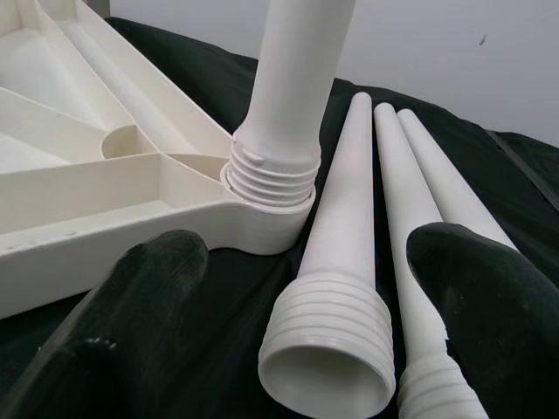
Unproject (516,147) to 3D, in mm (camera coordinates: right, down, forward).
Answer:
(315, -77, 463)

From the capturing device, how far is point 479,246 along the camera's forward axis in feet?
0.25

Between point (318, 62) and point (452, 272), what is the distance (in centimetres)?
9.2

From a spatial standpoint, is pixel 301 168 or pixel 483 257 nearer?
pixel 483 257

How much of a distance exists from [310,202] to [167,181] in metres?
0.08

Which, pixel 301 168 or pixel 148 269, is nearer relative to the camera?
pixel 148 269

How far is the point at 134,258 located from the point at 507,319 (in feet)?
0.24

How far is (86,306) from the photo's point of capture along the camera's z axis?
0.06m

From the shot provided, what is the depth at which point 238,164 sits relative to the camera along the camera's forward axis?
16.2cm

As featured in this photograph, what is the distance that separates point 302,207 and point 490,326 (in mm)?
109

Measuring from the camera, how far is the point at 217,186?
16.6 centimetres

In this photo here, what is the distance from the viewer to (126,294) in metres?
0.06

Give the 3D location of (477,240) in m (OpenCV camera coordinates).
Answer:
(0.046, 0.008, 0.081)

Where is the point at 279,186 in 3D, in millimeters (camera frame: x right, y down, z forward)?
(0, -8, 159)

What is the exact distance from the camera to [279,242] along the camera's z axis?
173 millimetres

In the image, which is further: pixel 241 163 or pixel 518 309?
pixel 241 163

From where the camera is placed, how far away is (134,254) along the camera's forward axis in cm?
7.5

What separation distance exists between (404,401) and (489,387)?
49 millimetres

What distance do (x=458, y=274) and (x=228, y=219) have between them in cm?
10.3

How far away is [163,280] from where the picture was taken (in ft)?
0.23

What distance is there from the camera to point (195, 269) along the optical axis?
85 millimetres
